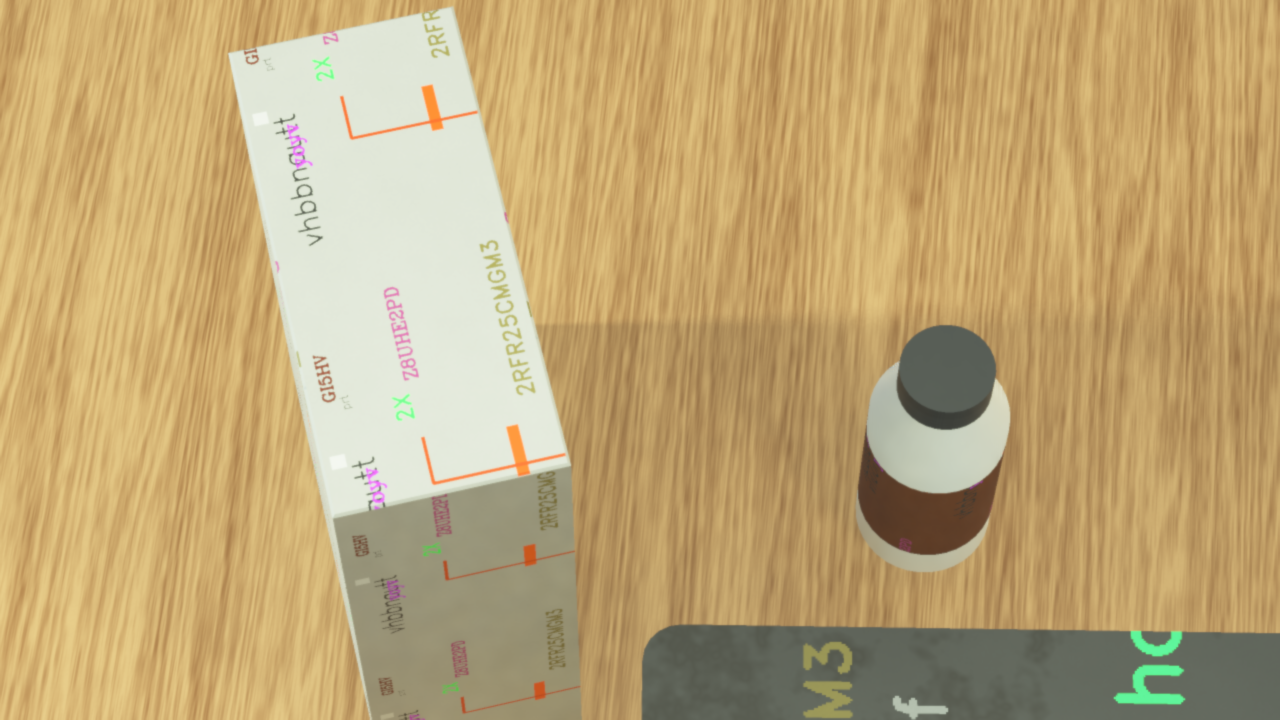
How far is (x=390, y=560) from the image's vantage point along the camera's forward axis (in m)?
1.01

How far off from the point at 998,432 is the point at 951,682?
0.10m

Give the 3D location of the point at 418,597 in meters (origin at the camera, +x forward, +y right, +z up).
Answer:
(1.043, -0.064, -0.069)

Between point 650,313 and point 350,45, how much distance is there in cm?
22.9

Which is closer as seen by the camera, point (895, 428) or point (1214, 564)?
point (895, 428)

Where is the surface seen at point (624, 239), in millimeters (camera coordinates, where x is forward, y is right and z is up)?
(1253, -5, 42)

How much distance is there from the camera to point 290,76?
1.04 m

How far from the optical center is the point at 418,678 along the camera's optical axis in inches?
43.30

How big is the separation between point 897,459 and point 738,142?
18.2 centimetres

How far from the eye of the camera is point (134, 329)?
1.24 m

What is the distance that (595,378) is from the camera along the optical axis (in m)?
1.23

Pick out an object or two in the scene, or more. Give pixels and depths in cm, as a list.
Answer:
- box (417,371): 99.7 cm

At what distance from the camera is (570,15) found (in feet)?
4.24

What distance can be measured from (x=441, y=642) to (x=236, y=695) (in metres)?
0.13

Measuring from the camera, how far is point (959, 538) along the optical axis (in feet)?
3.87

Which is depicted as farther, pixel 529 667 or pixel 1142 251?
pixel 1142 251

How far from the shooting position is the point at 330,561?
1.20 metres

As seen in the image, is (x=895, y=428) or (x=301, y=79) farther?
(x=895, y=428)
